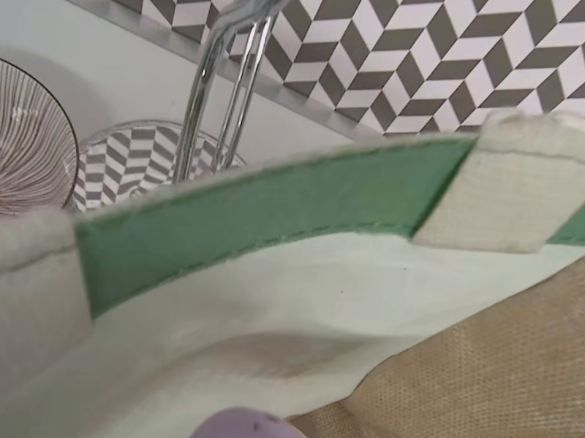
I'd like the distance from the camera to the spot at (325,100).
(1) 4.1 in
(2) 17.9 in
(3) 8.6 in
(2) 17.9 in
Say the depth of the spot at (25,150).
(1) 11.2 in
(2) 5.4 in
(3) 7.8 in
(1) 11.2 in
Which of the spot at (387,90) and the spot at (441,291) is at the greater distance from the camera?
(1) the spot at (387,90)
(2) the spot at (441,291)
(1) the spot at (387,90)
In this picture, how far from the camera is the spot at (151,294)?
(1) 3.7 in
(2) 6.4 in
(1) 3.7 in
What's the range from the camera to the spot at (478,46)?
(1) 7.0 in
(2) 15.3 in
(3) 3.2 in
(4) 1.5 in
(2) 15.3 in
